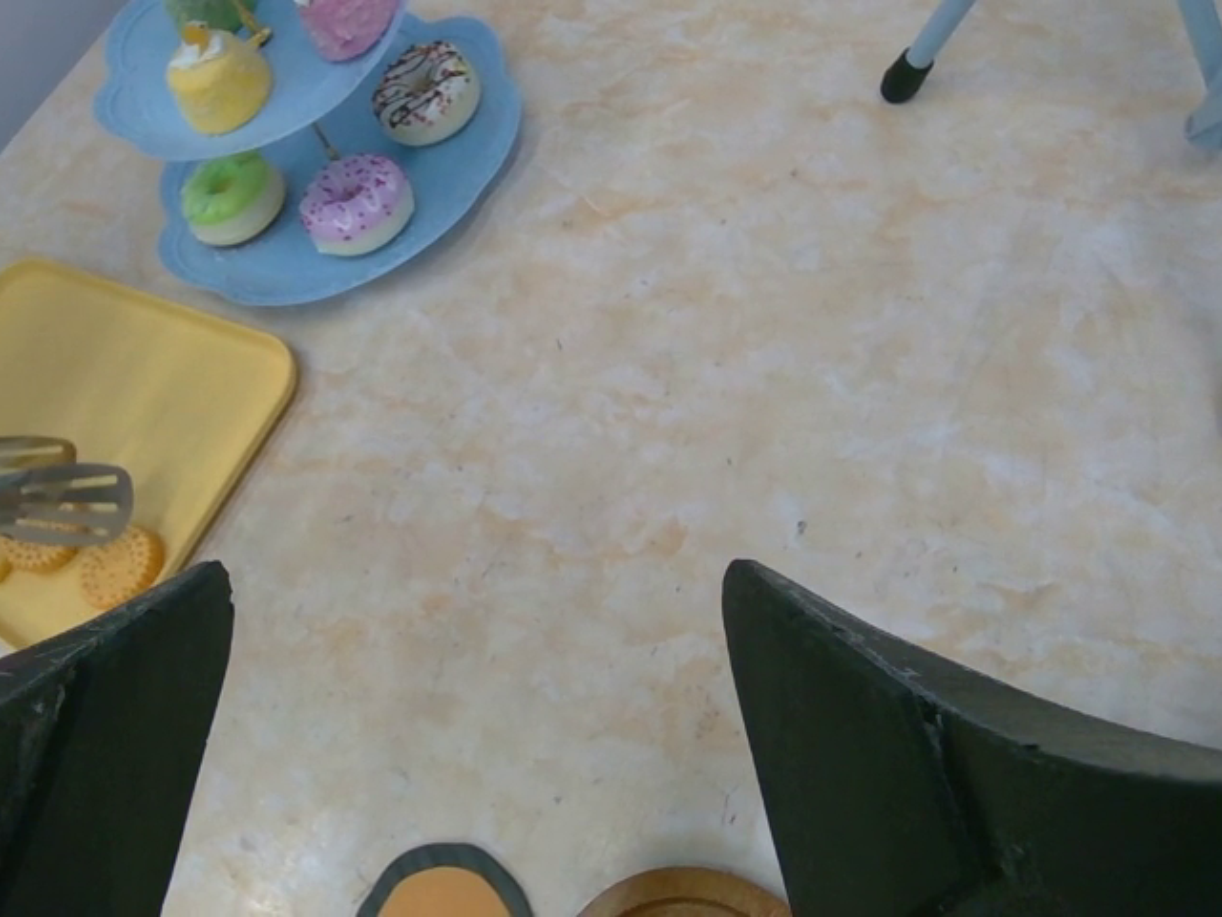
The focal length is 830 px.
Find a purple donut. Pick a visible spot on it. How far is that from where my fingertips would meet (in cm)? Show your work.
Where the fingertips would meet: at (476, 578), depth ≈ 14.9 cm
Purple donut: at (356, 199), depth ≈ 48.7 cm
Ahead = object depth - fingertip depth = 48.7 - 14.9 = 33.8 cm
Right of the fingertips ≈ -8.0 cm
Down from the fingertips ≈ -17.7 cm
Distance = √(ahead² + right² + down²) = √(33.8² + (-8.0)² + (-17.7)²) = 39.0 cm
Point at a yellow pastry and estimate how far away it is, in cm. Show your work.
Pixel: (218, 83)
Edges: (171, 63), (261, 103)
Span in pixels = √((261 - 171)² + (103 - 63)²) = 98 px
Real span ≈ 5.0 cm
Depth = focal length · real span / span in pixels = 830 · 5.0 / 98 = 42.3 cm
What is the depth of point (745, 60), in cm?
49.5
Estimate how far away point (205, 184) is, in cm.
53.6
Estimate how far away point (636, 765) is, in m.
0.331
